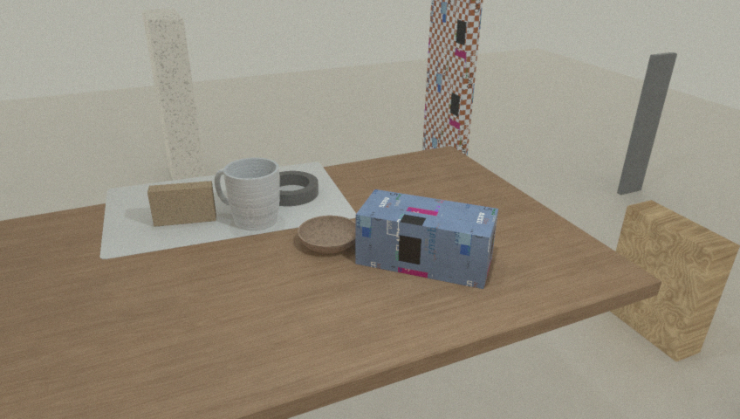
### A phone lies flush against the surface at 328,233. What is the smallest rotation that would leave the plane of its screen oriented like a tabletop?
~0°

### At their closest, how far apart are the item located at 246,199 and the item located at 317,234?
~0.060 meters

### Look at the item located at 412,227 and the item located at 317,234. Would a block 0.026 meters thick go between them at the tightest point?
no

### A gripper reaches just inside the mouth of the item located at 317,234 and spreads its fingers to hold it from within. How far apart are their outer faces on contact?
~0.097 meters

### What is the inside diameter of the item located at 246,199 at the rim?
~0.084 meters

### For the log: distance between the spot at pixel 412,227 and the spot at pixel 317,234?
~0.202 meters

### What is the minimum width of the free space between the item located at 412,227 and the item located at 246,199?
~0.169 meters

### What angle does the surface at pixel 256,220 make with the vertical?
~9°

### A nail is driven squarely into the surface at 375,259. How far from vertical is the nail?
~90°

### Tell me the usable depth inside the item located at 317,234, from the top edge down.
~0.019 meters

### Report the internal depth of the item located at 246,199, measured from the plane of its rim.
~0.098 meters

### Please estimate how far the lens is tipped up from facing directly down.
~62°

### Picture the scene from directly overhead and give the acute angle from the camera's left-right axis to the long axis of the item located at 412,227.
~19°

